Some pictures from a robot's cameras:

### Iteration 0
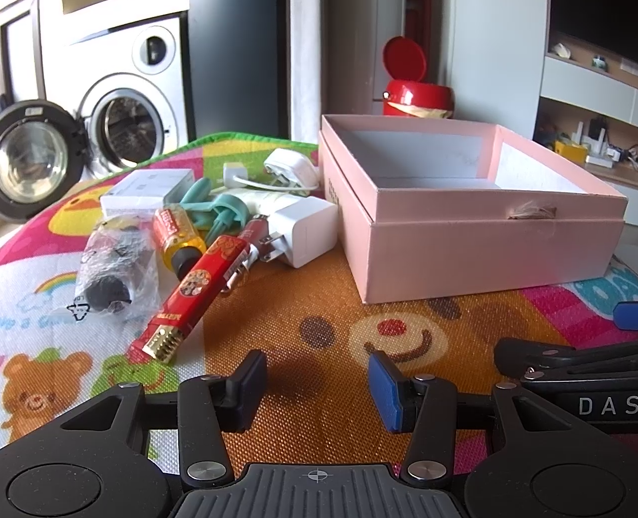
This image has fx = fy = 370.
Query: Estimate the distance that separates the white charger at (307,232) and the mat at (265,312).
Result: I'd say 0.058 meters.

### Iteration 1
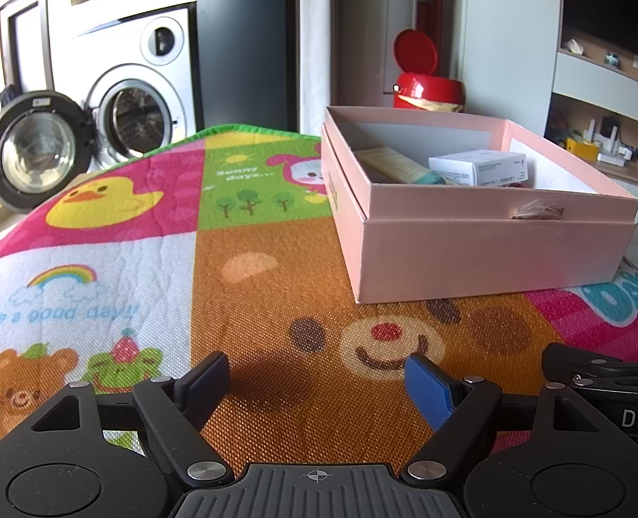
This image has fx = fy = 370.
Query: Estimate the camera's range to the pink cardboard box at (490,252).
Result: It's 0.187 meters away.
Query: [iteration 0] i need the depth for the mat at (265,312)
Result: Looks like 0.204 meters.
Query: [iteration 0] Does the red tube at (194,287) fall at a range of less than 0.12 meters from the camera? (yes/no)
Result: No
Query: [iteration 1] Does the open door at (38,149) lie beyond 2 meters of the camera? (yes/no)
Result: No
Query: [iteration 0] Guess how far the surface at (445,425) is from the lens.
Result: Estimated at 0.074 meters.
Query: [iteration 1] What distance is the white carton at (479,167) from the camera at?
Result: I'd say 0.278 meters.
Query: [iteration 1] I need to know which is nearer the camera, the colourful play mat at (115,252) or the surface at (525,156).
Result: The colourful play mat at (115,252) is nearer.
